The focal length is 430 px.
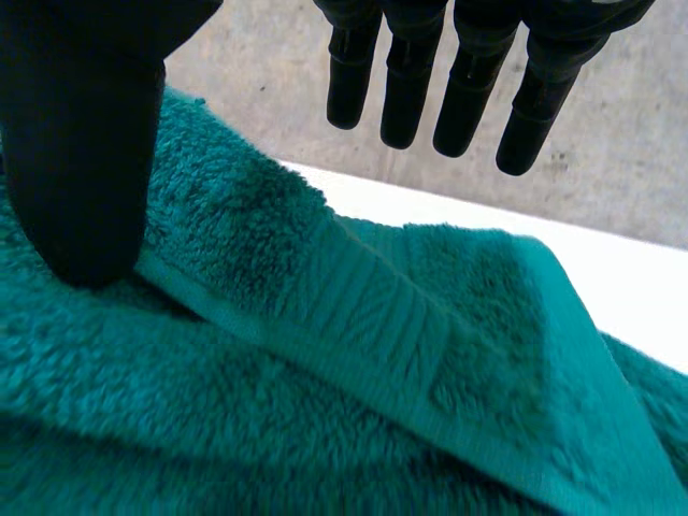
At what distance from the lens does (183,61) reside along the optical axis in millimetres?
666

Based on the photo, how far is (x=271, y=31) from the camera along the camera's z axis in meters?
0.60

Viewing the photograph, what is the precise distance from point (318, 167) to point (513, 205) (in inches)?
10.80

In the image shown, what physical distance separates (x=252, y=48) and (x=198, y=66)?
0.10m

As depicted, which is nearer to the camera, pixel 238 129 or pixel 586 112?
pixel 586 112

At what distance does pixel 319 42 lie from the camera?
0.57 metres

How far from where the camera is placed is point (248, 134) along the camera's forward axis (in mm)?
656

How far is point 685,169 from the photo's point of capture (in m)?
0.46

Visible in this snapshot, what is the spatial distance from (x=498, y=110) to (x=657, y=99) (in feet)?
0.53

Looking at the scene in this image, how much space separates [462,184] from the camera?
0.55 meters

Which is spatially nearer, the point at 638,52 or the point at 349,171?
the point at 638,52

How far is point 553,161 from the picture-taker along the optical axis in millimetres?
507

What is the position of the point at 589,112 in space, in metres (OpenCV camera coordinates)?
(0.285, -0.162, 0.479)

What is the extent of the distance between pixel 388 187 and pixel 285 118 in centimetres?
18.9

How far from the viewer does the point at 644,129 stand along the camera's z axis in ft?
1.52

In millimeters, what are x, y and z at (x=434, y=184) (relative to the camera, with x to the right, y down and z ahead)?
(127, -94, 567)

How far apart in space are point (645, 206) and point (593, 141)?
0.10m

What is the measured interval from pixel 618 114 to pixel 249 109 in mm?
485

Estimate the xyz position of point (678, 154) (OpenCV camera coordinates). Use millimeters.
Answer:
(370, -110, 459)

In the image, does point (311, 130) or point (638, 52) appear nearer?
point (638, 52)

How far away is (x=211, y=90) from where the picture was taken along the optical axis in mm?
660
